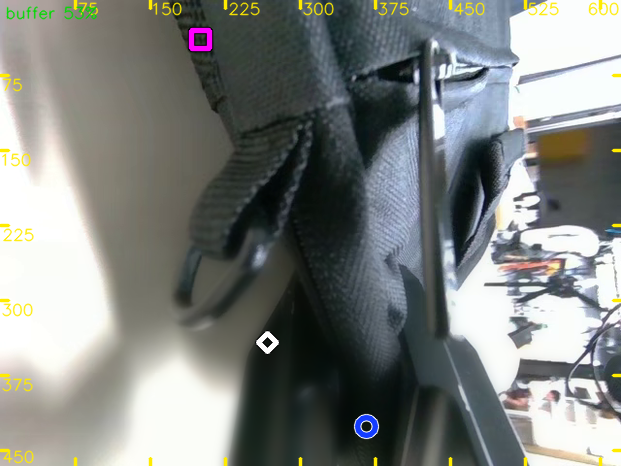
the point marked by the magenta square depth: 6.3 centimetres
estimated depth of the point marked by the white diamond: 6.4 centimetres
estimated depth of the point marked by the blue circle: 6.5 centimetres
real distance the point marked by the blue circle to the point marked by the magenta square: 7.1 centimetres
